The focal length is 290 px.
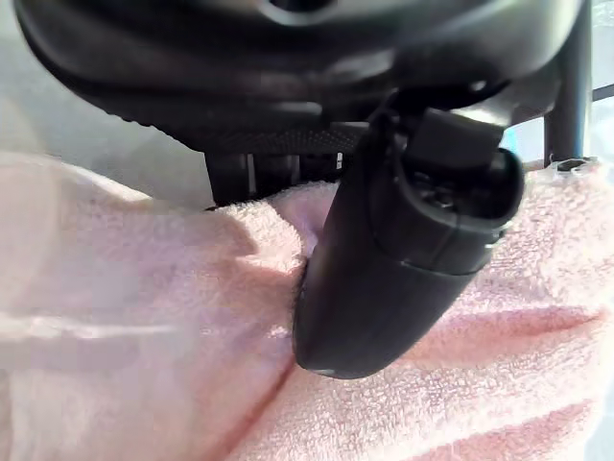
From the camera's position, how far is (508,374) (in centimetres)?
8.6

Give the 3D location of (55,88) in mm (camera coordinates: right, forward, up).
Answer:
(-139, 150, 81)

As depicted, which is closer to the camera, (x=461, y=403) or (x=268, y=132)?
(x=268, y=132)

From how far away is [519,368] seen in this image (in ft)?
0.281

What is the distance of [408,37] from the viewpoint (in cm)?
4.5

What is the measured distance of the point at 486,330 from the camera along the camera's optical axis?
87mm

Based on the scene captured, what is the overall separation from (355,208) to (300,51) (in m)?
0.031

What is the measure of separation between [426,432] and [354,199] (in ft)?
0.248

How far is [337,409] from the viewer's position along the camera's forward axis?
89 millimetres

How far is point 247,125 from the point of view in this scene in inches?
2.46

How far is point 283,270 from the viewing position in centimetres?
8.7

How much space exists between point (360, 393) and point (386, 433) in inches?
0.54

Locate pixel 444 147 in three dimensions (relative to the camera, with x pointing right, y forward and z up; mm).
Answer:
(24, 55, 18)

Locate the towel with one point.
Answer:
(144, 337)

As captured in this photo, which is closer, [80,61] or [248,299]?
[80,61]

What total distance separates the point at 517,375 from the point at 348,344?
55 millimetres

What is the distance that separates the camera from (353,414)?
88 mm
